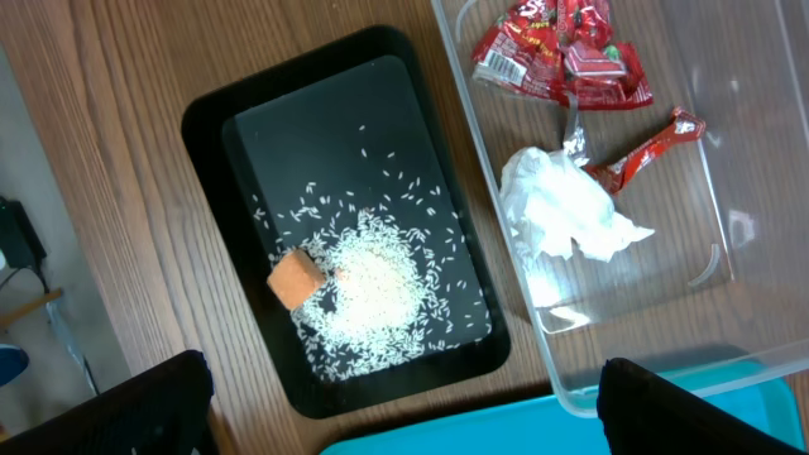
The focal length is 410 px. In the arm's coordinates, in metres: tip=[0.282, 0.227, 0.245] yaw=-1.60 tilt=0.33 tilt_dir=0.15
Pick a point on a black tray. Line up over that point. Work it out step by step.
Black tray: at (240, 120)
Spot straight below the gripper: (423, 231)
Gap right in the image: about -0.154 m
Gap up in the image: about 0.090 m
Image right, in the arm's axes = (cos(yaw), sin(yaw)) = (cos(-1.60), sin(-1.60)) = (-0.029, -1.000)
Image up, in the arm's axes = (-sin(yaw), cos(yaw)) = (1.000, -0.029)
Move = gap right * image right + gap up * image up = -0.154 * (-0.029, -1.000) + 0.090 * (1.000, -0.029) = (0.094, 0.151) m
New position = tip + move = (0.282, 0.227) + (0.094, 0.151) = (0.376, 0.378) m
Length of the move = sqrt(0.094^2 + 0.151^2) = 0.178 m
Lined up to begin with (within 0.02 m)? 0.178 >= 0.02, so no
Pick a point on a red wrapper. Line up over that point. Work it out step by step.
Red wrapper: at (549, 30)
Spot straight below the gripper: (423, 231)
Gap right in the image: about 0.089 m
Gap up in the image: about 0.151 m
Image right, in the arm's axes = (cos(yaw), sin(yaw)) = (cos(-1.60), sin(-1.60)) = (-0.029, -1.000)
Image up, in the arm's axes = (-sin(yaw), cos(yaw)) = (1.000, -0.029)
Move = gap right * image right + gap up * image up = 0.089 * (-0.029, -1.000) + 0.151 * (1.000, -0.029) = (0.148, -0.093) m
New position = tip + move = (0.282, 0.227) + (0.148, -0.093) = (0.430, 0.134) m
Length of the move = sqrt(0.148^2 + (-0.093)^2) = 0.175 m
Lined up to begin with (within 0.02 m)? 0.175 >= 0.02, so no
